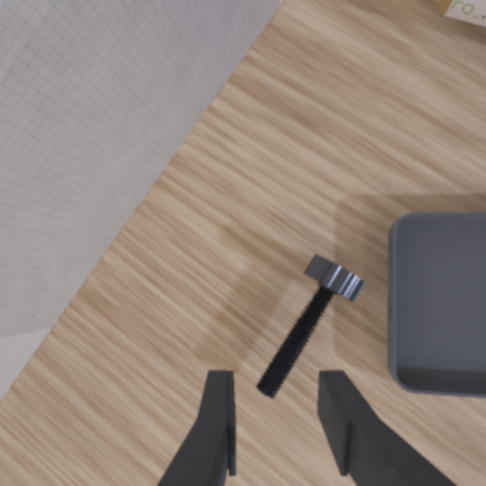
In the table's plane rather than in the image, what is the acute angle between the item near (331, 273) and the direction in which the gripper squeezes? 59 deg.
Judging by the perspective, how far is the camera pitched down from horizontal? 80 deg.
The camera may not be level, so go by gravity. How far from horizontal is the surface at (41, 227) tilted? 90 deg.
